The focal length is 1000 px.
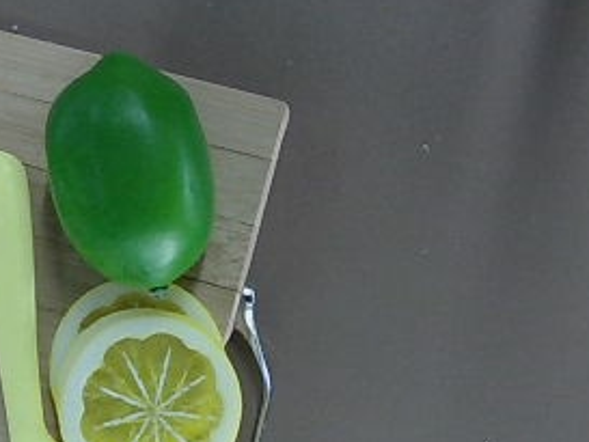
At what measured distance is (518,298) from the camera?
0.347 metres

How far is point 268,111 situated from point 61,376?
0.362 ft

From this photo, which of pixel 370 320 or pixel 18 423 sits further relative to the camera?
pixel 370 320

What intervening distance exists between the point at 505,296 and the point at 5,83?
0.604 ft

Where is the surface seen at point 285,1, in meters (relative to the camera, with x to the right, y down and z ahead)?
(-0.003, -0.076, 0.350)

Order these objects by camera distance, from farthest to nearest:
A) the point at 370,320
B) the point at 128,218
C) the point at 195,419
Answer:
1. the point at 370,320
2. the point at 195,419
3. the point at 128,218

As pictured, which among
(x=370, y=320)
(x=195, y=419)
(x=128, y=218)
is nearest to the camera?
(x=128, y=218)

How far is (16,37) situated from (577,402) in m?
0.225

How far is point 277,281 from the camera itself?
0.345 metres

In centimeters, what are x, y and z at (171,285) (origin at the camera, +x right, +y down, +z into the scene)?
(-4.0, 2.1, 32.1)

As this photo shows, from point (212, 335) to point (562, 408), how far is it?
12.2cm

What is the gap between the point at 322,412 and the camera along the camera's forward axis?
0.343 metres

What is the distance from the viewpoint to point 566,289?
0.348 m

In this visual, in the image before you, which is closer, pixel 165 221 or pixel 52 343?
pixel 165 221

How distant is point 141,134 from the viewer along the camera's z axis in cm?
28.6

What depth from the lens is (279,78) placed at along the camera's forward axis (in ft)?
1.145

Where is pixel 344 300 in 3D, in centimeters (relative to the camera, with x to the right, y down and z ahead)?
(1.7, 2.7, 34.5)

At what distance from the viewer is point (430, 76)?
1.149ft

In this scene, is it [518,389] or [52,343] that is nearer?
[52,343]

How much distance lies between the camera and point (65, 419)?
12.19 inches

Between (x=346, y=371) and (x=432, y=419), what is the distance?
0.108ft

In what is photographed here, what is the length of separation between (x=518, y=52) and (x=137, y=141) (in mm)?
142

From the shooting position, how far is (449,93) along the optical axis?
0.350m
